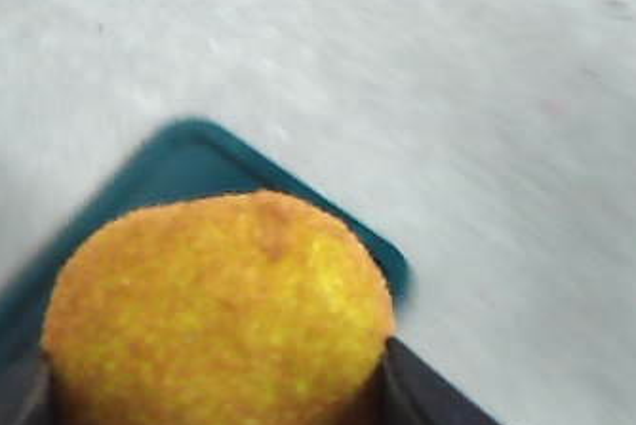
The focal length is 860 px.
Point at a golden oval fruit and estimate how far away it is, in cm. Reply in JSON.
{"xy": [219, 332], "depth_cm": 10.5}
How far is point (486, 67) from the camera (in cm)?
53.0
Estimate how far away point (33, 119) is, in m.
0.487
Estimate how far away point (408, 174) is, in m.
0.491
